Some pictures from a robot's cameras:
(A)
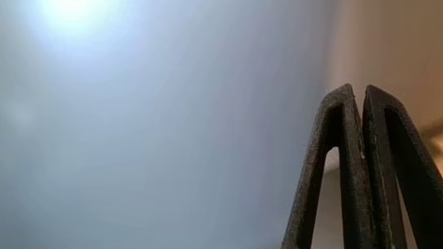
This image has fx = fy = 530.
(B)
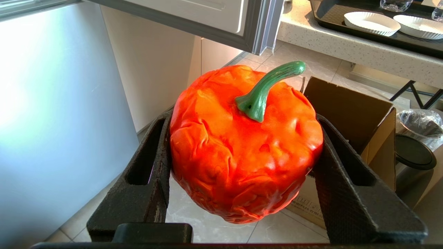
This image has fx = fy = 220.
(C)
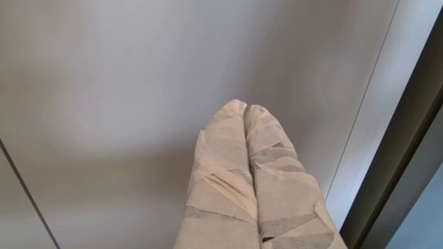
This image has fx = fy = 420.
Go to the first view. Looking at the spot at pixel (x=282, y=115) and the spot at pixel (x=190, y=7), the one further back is the spot at pixel (x=282, y=115).
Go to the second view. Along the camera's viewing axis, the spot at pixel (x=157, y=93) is 46.1 in out.
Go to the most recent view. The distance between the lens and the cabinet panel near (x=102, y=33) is 15.5 in.
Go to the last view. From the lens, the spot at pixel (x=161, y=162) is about 21.8 in away.
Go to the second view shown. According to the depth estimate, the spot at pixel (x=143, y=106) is 44.2 in from the camera.
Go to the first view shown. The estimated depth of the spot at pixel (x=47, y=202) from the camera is 30.0 in.
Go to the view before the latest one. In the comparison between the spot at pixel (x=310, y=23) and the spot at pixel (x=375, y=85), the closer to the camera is the spot at pixel (x=310, y=23).
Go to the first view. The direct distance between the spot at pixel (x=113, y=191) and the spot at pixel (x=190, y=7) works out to 12.2 in.
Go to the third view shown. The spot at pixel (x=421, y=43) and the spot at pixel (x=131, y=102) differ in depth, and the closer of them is the spot at pixel (x=131, y=102).
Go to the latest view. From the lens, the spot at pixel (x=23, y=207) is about 20.8 in away.
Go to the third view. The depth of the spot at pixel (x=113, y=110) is 18.3 in.
